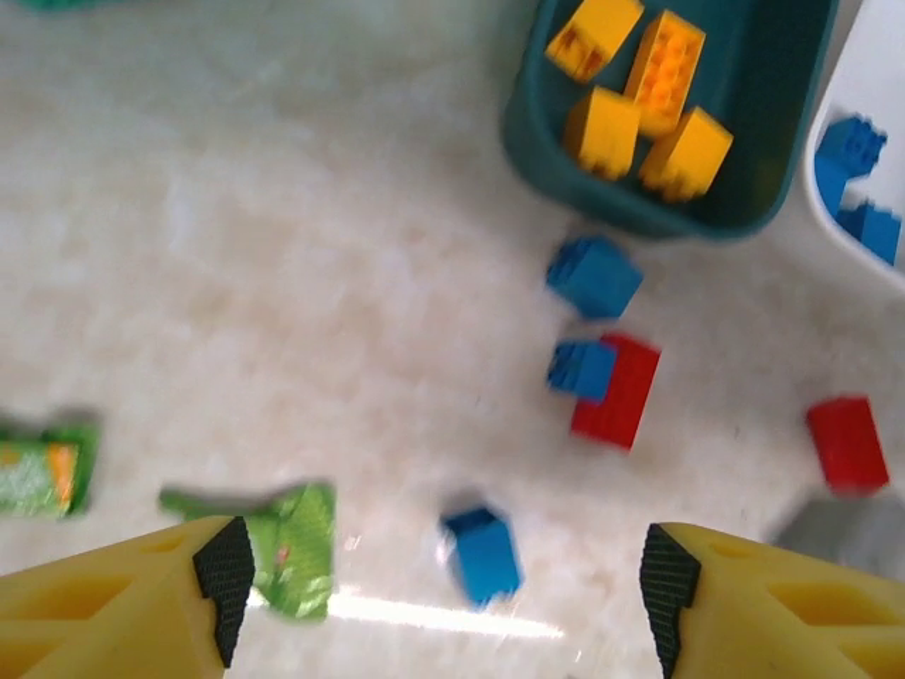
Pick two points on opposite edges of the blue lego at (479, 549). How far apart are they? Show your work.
Actual size: about 4.7 cm
Opposite edges: (469, 511), (494, 599)
Apparent size = sqrt((494 - 469)^2 + (599 - 511)^2) = 91 px
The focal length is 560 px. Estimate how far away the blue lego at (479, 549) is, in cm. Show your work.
Depth = focal length * actual size / apparent size = 560 * 4.7 / 91 = 28.9 cm
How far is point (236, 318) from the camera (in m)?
0.290
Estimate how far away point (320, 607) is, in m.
0.288
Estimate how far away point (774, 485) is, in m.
0.381
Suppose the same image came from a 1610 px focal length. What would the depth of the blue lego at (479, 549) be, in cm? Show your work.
Depth = focal length * actual size / apparent size = 1610 * 4.7 / 91 = 83.2 cm
